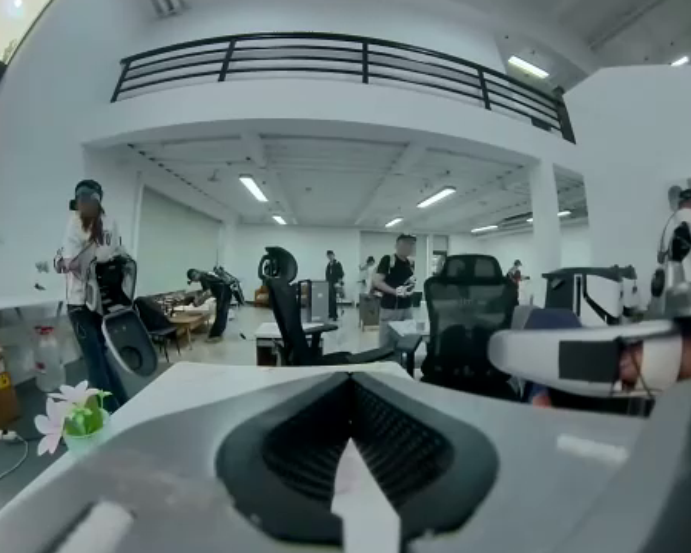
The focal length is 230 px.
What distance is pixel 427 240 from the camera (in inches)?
199.25

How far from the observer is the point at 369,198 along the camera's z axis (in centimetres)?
457.8

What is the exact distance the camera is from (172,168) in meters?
2.892

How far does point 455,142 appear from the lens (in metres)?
1.957

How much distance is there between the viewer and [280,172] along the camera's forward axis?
331.6 cm

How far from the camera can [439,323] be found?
1.239 m

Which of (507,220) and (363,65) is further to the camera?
(507,220)

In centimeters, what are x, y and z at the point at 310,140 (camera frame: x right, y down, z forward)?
(-40.2, -158.3, 240.6)

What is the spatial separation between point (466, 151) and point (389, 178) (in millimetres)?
1483

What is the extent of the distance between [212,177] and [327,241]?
10.257 feet

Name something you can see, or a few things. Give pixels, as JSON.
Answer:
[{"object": "pot", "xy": [72, 417]}]

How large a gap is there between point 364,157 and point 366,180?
2.618 feet

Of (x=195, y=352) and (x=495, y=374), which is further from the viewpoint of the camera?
(x=195, y=352)

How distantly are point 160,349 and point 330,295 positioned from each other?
3.099 m

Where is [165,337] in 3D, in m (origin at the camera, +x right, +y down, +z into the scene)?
(-2.425, 0.874, 2.641)

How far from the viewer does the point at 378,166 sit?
10.140ft

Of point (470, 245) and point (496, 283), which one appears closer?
point (496, 283)

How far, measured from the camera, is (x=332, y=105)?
5.553 feet
